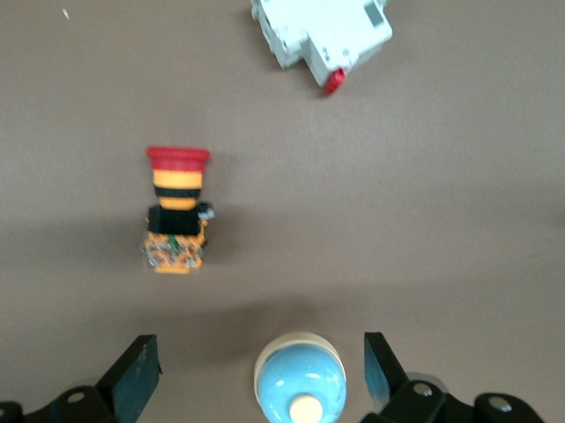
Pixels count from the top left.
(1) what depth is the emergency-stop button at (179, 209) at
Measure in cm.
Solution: 21.0
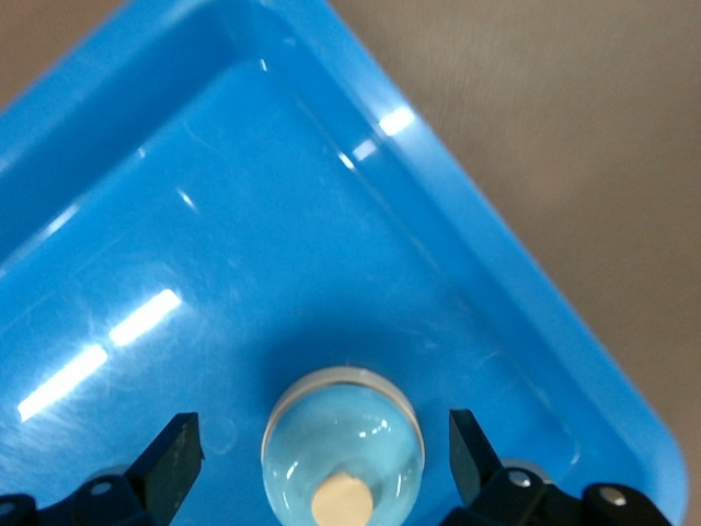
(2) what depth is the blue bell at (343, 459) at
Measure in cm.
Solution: 13.8
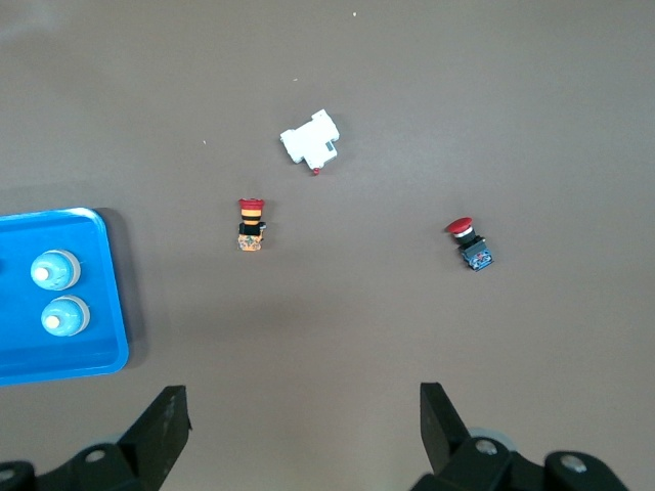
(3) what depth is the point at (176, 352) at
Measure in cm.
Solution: 64.4
